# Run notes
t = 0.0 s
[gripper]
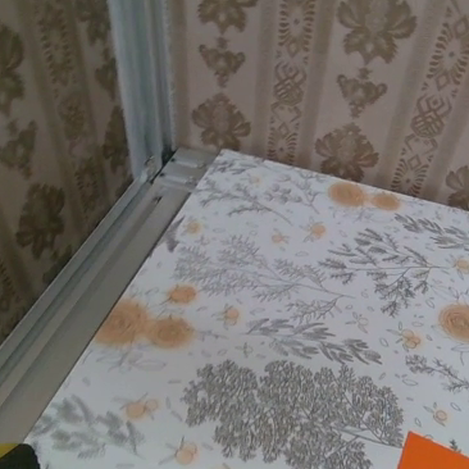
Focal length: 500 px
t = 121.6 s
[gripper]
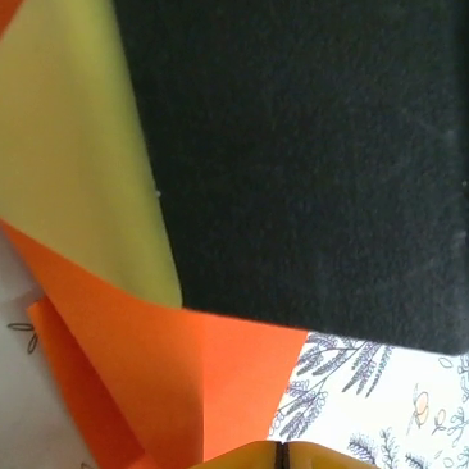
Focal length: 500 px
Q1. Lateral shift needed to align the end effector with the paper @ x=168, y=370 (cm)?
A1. 2.3 to the left

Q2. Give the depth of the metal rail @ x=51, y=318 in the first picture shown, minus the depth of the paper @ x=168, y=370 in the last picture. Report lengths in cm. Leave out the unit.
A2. 31.2

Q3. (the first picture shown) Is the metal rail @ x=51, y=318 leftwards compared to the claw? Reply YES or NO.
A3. YES

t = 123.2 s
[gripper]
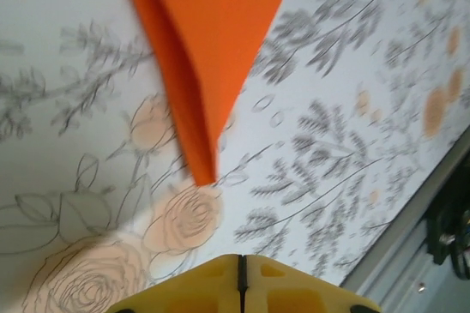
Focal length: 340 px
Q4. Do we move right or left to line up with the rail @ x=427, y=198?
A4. right

